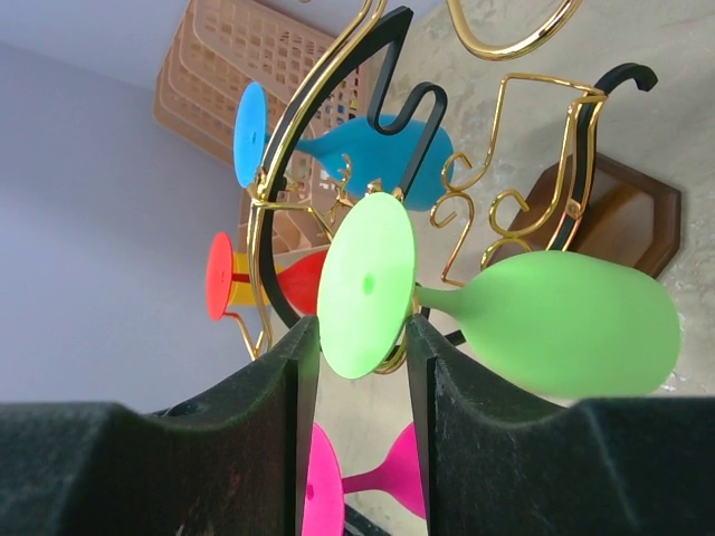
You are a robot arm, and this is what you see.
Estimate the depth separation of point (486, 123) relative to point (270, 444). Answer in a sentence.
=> Subtracting the depth of point (270, 444) from that of point (486, 123) gives 42.1 cm.
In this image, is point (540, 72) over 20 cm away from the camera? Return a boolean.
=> True
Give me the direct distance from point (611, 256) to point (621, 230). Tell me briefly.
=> The Euclidean distance from point (611, 256) to point (621, 230) measures 2.1 cm.
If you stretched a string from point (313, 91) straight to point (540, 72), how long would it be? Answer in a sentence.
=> Taking depth into account, point (313, 91) and point (540, 72) are 32.2 cm apart.
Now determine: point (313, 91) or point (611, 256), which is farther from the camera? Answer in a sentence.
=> Between point (313, 91) and point (611, 256), the greater distance from the camera belongs to point (611, 256).
